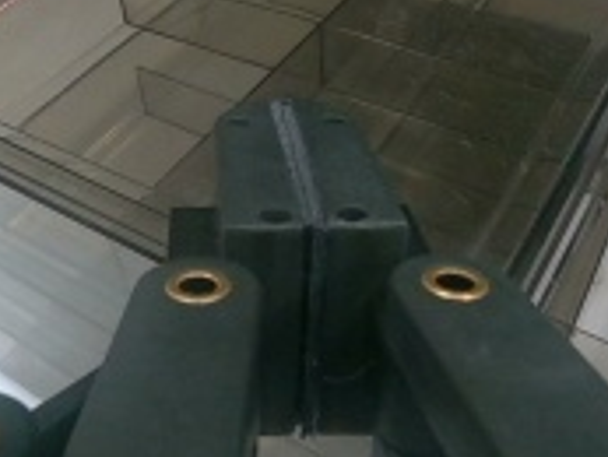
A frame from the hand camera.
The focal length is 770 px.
Q1. Answer this for the image: the surface at (184,58) closer to the camera than the surface at (223,342)?
A1. no

Q2. Depth estimate for the surface at (22,307), please. (in inches) Roughly is fine. Just the number.
A2. 7

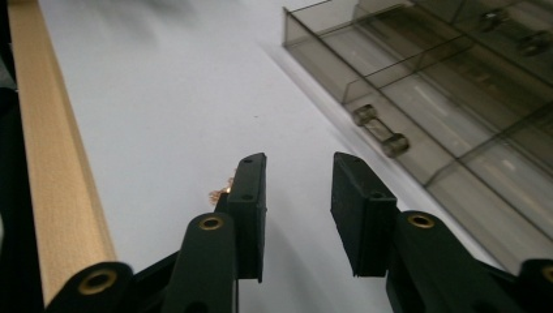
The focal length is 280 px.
Q3. Depth estimate for the surface at (119,206), please. (in inches) Roughly is fine. Just the number.
A3. 5

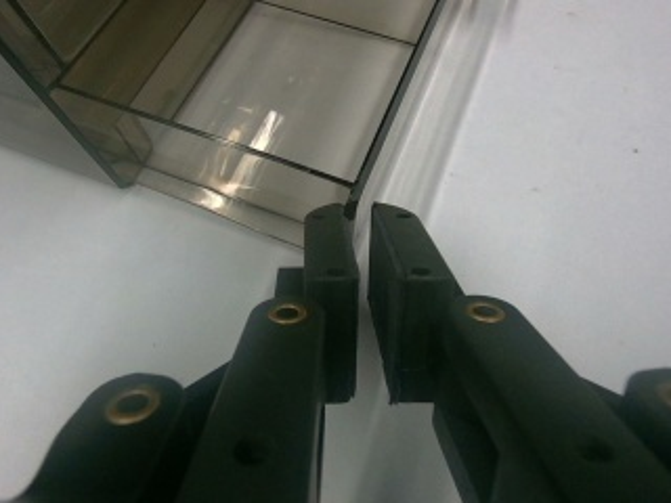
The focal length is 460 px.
Q4. Depth estimate for the surface at (607,319), please. (in inches) Roughly is fine. Just the number.
A4. 4

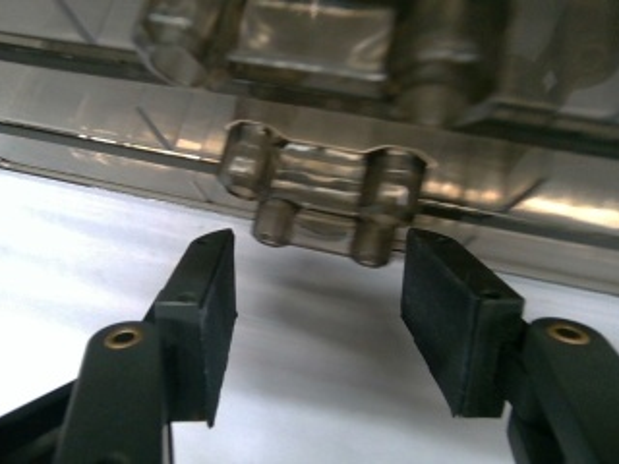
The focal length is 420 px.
Q5. Depth estimate for the surface at (155,113), please. (in inches) Roughly is fine. Just the number.
A5. 3

